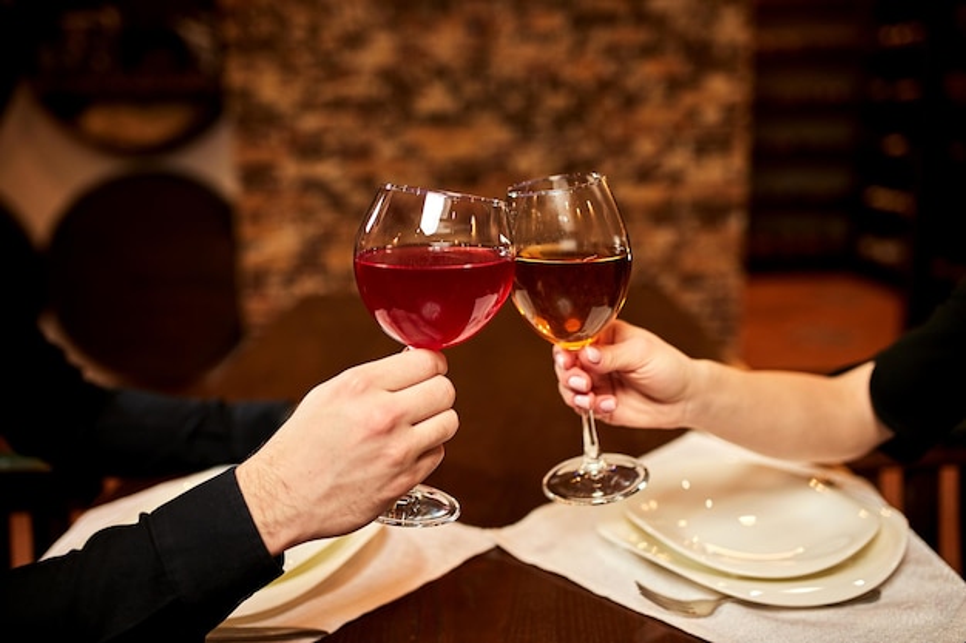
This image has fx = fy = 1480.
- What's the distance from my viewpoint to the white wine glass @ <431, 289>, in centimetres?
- 105.5 centimetres
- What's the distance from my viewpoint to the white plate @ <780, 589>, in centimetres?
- 109.0 centimetres
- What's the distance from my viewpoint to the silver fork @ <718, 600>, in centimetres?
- 109.2 centimetres
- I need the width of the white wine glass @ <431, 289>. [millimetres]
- 110 millimetres
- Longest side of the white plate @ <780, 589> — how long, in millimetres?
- 225 millimetres
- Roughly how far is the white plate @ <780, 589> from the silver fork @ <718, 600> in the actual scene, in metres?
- 0.046 metres
